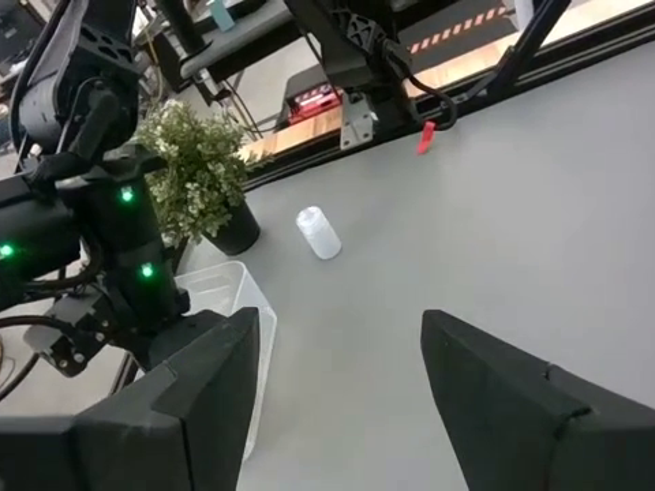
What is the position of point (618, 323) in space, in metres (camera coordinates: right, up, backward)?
(0.218, -0.059, -0.341)

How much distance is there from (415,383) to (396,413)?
30 millimetres

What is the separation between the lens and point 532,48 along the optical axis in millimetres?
547

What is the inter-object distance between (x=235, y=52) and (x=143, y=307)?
70.8 centimetres

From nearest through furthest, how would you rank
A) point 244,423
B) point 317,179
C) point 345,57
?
point 244,423 < point 345,57 < point 317,179

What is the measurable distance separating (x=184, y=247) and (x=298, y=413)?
0.373 metres

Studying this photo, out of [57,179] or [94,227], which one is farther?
[94,227]

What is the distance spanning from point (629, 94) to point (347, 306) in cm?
38.1

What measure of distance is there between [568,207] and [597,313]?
11.9 cm

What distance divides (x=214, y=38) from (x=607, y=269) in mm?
829

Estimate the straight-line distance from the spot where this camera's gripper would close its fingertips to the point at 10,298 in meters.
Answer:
0.237

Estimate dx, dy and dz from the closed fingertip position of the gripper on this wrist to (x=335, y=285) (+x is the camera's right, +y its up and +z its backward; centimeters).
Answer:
(0.4, -2.5, -38.6)

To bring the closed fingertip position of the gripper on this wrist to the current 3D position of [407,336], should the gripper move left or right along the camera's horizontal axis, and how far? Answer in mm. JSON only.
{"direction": "right", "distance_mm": 69}

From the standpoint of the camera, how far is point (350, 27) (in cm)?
50.8

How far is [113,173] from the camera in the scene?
0.963ft

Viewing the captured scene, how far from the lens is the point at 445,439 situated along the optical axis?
1.108ft

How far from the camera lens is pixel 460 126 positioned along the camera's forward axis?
58.8cm

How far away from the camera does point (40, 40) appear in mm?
301

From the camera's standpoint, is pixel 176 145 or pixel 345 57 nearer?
pixel 176 145

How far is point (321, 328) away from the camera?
463mm

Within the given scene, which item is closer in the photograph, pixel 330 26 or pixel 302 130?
pixel 330 26

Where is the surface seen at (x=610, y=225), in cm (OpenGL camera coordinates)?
(24.8, 1.7, -39.9)

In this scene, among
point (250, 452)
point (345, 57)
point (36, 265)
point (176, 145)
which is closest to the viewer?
point (36, 265)

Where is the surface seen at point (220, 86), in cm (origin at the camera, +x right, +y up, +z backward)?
(-23.1, 34.1, -93.7)

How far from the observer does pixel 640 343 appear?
12.84 inches

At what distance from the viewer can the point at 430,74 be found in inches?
28.06

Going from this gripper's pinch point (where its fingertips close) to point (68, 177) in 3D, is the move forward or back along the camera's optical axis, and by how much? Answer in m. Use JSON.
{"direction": "forward", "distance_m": 0.154}
